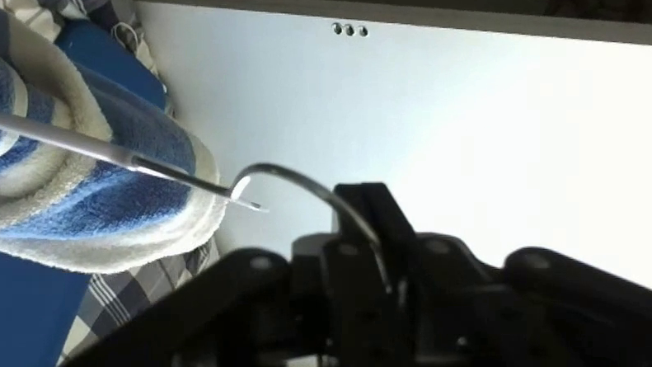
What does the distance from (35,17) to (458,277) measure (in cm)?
112.0

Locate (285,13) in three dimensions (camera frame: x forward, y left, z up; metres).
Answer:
(1.180, 0.080, 0.337)

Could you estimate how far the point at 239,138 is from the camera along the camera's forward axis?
1502 mm

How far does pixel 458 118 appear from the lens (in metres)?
1.142

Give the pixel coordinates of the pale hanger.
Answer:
(44, 130)

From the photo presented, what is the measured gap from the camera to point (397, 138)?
1.249m

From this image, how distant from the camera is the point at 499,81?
1053 millimetres

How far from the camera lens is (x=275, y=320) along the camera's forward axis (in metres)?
0.122

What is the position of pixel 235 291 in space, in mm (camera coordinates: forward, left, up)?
(110, 17, -20)

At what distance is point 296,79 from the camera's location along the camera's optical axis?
4.187 ft

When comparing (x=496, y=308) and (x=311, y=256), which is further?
(x=311, y=256)

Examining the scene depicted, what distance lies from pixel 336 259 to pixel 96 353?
5.1cm

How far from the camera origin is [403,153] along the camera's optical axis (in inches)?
49.96

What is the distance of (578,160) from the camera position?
1083mm

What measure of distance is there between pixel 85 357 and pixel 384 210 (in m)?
0.080

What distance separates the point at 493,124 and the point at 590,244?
0.297m

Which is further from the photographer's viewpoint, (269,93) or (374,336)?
(269,93)
